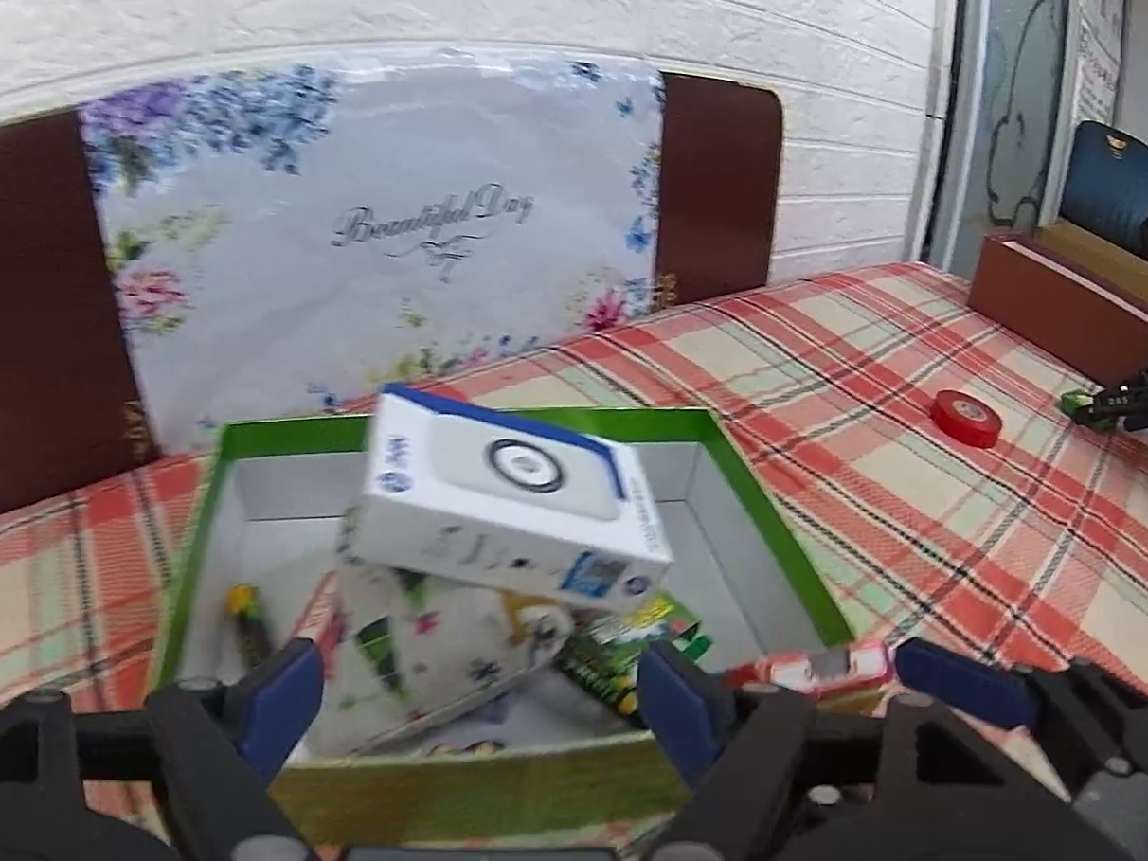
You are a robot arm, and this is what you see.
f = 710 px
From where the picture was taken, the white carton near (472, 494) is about 25.0 centimeters away.
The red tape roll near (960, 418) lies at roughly 51.1 centimeters from the camera.
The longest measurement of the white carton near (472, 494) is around 11.7 centimeters.
